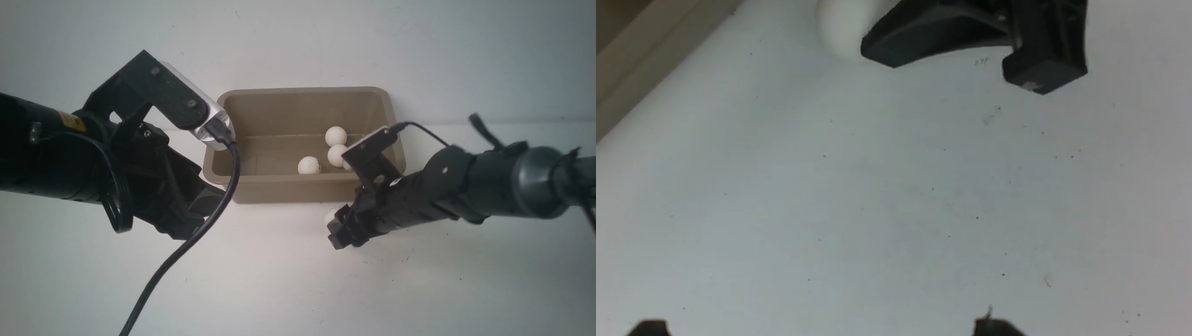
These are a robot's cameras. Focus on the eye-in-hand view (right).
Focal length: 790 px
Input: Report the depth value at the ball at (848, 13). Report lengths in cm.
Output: I'd say 35.8 cm.
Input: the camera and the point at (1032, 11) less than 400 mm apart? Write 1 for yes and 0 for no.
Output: 1
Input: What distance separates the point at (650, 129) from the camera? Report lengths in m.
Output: The point at (650, 129) sits about 0.380 m away.
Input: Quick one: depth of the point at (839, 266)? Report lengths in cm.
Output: Estimated at 36.3 cm.
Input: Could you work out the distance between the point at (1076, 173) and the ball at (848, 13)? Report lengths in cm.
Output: Straight line: 13.3 cm.
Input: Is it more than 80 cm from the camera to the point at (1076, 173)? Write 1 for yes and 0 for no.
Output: 0
